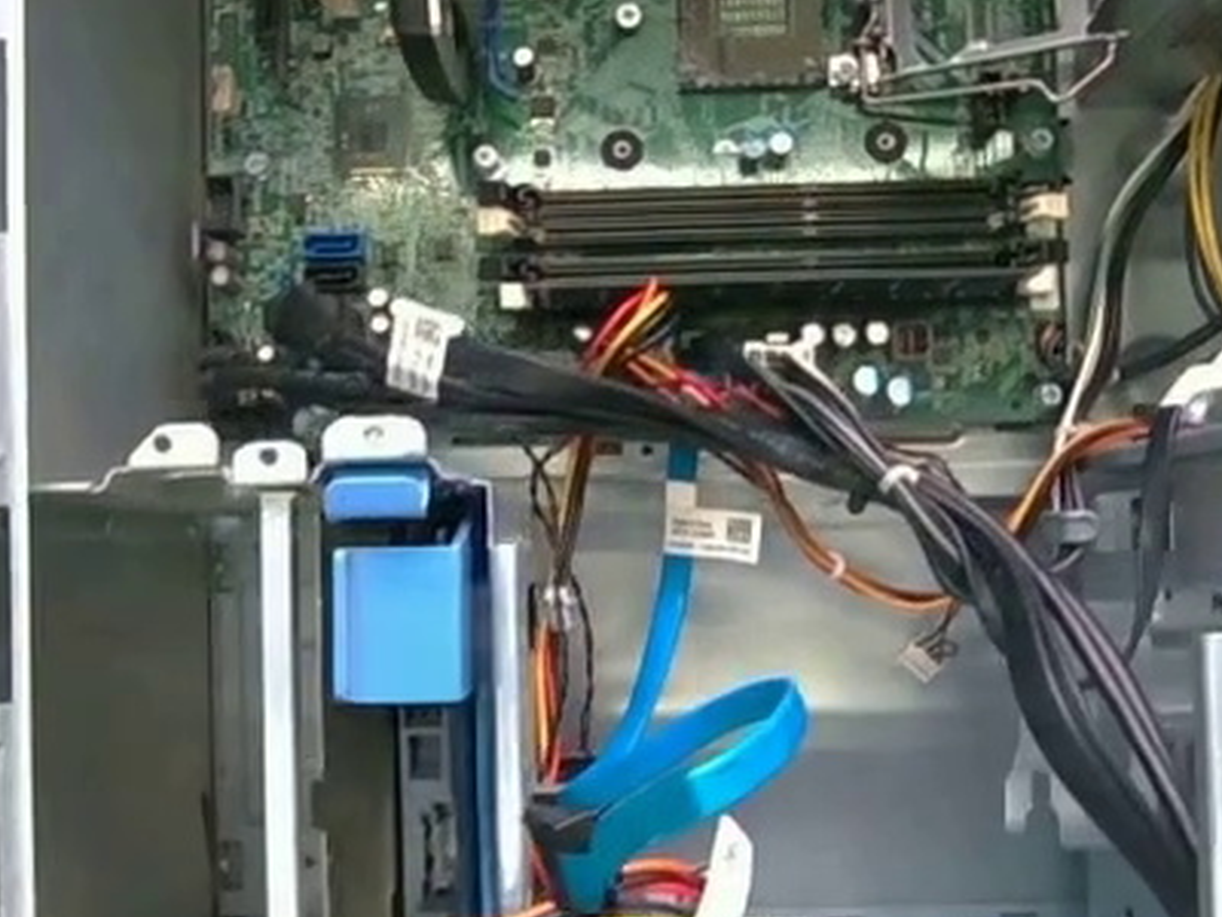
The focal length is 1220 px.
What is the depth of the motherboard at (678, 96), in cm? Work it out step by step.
Actual size ≈ 23.8 cm
Edges: (210, 93), (1071, 99)
Size in the image = sqrt((1071 - 210)^2 + (99 - 93)^2) = 861 px
Distance from the camera = focal length * actual size / size in the image = 1220 * 23.8 / 861 = 33.7 cm
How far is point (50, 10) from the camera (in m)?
0.24
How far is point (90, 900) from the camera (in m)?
0.26
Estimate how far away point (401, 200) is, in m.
0.34
